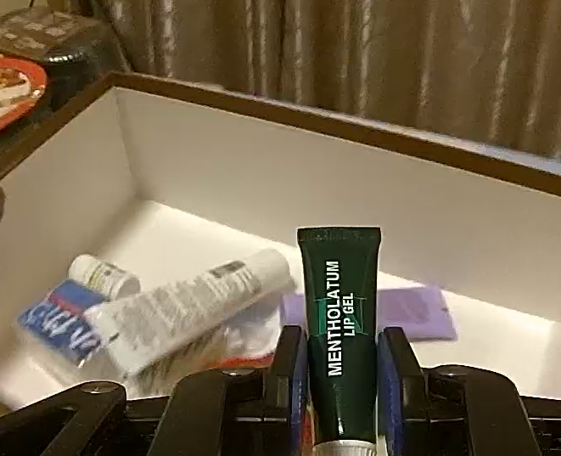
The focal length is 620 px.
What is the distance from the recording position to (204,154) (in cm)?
44.3

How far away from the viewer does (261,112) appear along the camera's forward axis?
40.0 cm

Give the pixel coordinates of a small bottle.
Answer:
(103, 276)

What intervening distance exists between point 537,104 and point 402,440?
1.454 m

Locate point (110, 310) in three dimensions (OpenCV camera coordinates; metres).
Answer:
(-0.096, 0.047, 0.349)

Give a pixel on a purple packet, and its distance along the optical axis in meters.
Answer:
(422,312), 0.399 meters

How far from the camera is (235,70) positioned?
5.539 ft

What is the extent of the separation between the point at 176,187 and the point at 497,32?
109.7 centimetres

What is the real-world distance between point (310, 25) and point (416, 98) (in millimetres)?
328

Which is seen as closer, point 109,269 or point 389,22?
point 109,269

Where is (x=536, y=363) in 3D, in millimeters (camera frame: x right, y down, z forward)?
(160, 88, 372)

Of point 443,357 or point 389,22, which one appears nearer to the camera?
point 443,357

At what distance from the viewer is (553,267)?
365 millimetres

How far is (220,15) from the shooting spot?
5.232 ft

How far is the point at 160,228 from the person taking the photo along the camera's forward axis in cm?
48.4

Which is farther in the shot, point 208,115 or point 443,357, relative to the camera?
point 208,115

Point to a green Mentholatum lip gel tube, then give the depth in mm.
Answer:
(343,325), 138 mm

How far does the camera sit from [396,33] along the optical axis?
1.448 metres

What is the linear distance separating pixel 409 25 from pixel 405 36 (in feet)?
0.093

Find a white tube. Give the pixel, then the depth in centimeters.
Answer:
(193, 308), 36.9 centimeters

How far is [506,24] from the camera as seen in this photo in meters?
1.300
